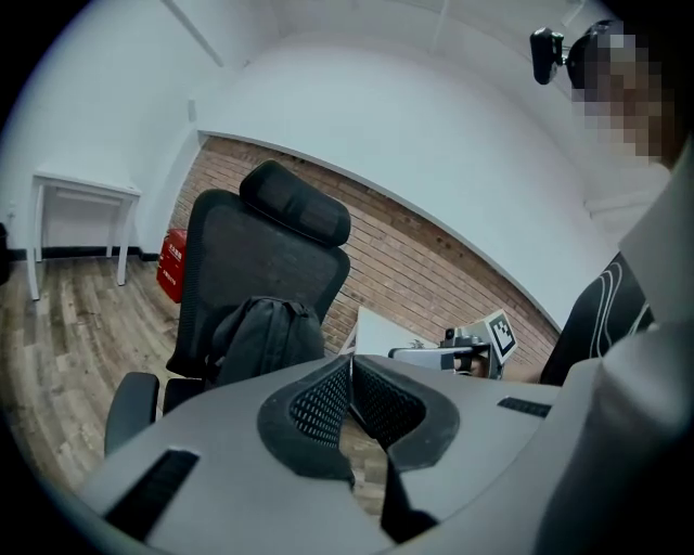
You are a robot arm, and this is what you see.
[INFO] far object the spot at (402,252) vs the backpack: spot at (402,252)
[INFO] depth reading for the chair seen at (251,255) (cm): 41.1
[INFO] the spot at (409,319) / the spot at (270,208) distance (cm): 97.4
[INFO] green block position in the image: not found
